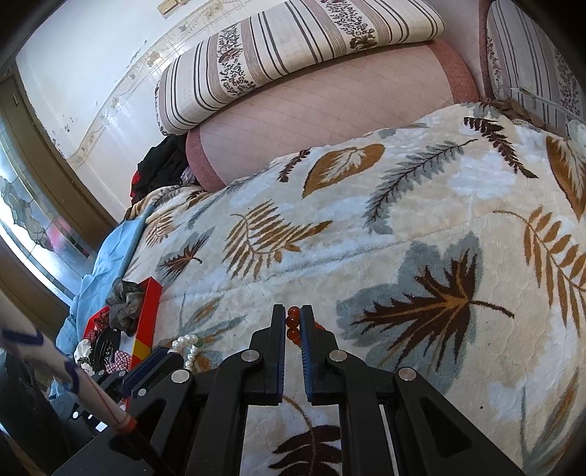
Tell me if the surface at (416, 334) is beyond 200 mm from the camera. nope
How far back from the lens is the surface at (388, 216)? 227 mm
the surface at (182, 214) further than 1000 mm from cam nope
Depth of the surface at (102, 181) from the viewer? 948 mm
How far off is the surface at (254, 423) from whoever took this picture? 145 mm
